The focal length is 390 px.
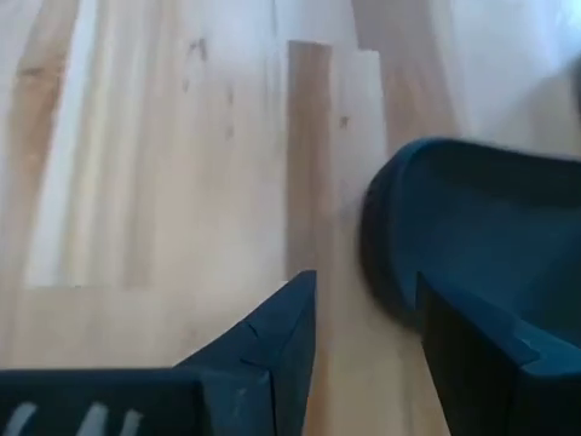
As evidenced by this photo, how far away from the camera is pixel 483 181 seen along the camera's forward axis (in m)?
0.16

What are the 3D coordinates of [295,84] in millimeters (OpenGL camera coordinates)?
(3, 58, -172)

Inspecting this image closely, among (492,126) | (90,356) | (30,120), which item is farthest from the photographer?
(492,126)

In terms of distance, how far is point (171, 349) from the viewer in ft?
0.45

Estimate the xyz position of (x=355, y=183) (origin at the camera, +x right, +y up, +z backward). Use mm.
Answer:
(27, 14, -161)

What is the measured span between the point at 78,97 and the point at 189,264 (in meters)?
0.08

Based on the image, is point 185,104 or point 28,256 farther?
point 185,104

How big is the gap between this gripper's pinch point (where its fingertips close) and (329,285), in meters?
0.04

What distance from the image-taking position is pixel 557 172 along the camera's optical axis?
0.17 metres

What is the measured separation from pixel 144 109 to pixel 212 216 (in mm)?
51

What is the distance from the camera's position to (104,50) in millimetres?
167

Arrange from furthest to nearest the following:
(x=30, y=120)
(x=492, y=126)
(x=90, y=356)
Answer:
(x=492, y=126), (x=30, y=120), (x=90, y=356)

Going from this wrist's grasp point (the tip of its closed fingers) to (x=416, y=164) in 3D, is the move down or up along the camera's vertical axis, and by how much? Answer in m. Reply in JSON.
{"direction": "up", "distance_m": 0.042}

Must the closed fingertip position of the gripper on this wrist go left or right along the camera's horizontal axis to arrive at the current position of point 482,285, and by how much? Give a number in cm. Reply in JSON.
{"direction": "right", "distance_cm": 5.5}

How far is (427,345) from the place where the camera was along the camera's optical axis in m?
0.09

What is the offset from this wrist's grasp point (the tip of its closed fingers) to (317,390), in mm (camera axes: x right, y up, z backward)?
(-13, -41, -30)

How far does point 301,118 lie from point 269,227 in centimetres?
5.0

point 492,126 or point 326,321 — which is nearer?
point 326,321

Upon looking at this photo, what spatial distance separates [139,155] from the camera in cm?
15.6

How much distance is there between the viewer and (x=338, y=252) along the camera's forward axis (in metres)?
0.15

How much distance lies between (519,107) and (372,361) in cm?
14.2

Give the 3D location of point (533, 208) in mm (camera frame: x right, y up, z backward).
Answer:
(107, 4, -162)

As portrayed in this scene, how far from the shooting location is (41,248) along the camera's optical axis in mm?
143

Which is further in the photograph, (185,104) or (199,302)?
(185,104)

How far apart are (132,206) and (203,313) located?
0.154ft

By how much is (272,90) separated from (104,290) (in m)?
0.10

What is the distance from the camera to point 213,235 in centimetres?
15.0
